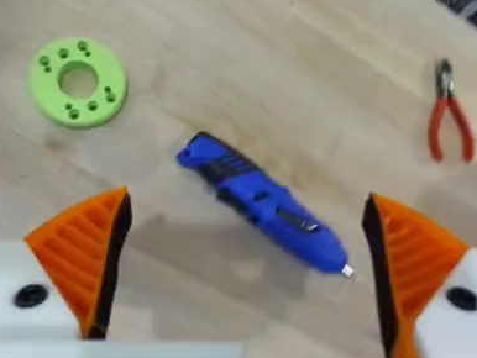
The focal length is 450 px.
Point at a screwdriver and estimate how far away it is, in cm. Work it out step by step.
Position in the image: (258, 198)
Endpoints: (256, 227), (286, 189)
Apparent span = sqrt((286 - 256)^2 + (227 - 189)^2) = 48 px
Actual span ≈ 4.9 cm
Distance = focal length * actual span / apparent span = 450 * 4.9 / 48 = 45.9 cm
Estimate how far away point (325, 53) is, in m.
0.53
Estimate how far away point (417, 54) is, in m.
0.56
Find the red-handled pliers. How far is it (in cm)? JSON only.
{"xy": [445, 98], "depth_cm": 55.0}
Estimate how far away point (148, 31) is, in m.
0.48
